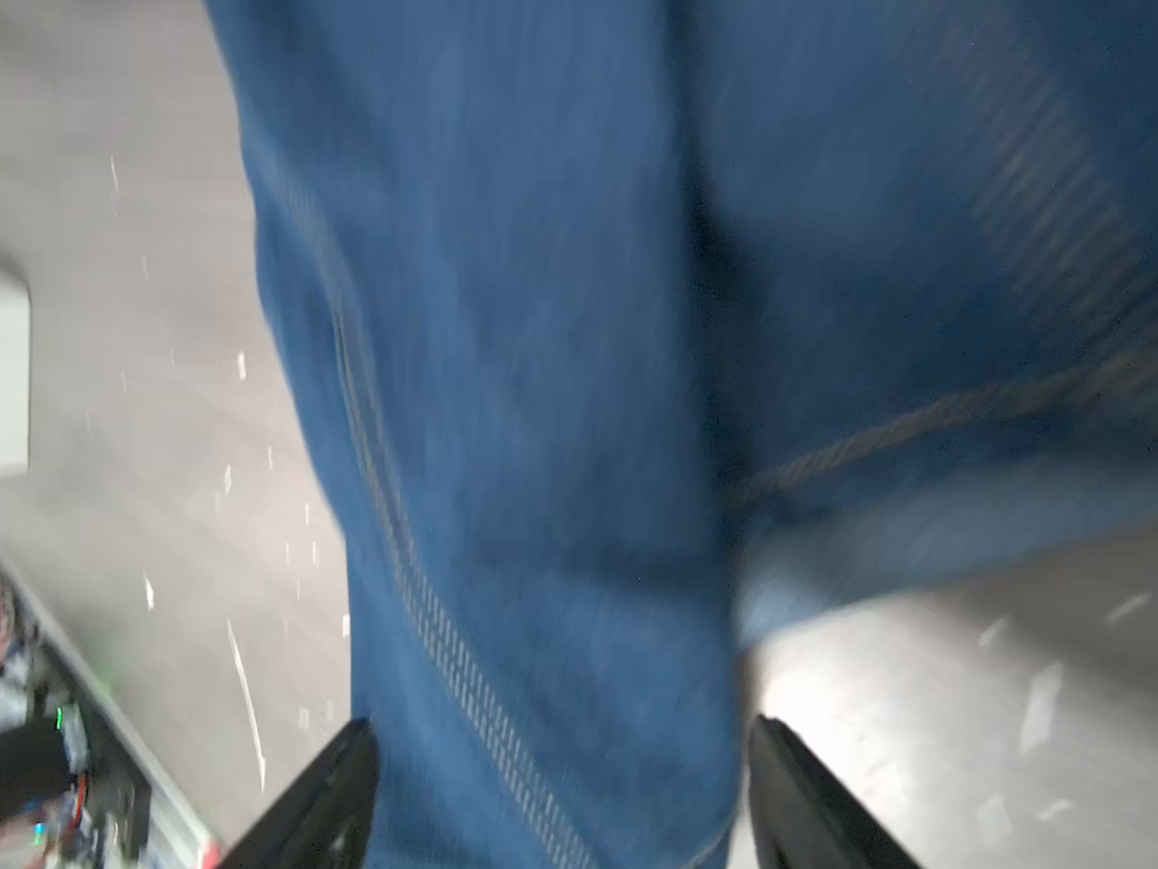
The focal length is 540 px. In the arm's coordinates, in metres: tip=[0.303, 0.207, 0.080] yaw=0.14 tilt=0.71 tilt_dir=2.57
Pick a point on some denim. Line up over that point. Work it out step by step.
Denim: at (966, 152)
Going straight down, the gripper lands at: (687, 642)
Gap right in the image ≈ 0.056 m
Gap up in the image ≈ 0.100 m
Image right, in the arm's axes = (cos(yaw), sin(yaw)) = (cos(0.14), sin(0.14)) = (0.990, 0.140)
Image up, in the arm's axes = (-sin(yaw), cos(yaw)) = (-0.140, 0.990)
Move = gap right × image right + gap up × image up = 0.056 × (0.990, 0.140) + 0.100 × (-0.140, 0.990) = (0.041, 0.107) m
Target = tip + move = (0.303, 0.207) + (0.041, 0.107) = (0.344, 0.314) m
Length of the move = √(0.041² + 0.107²) = 0.115 m
Lined up before moving (within 0.02 m)? 0.115 ≥ 0.02, so no
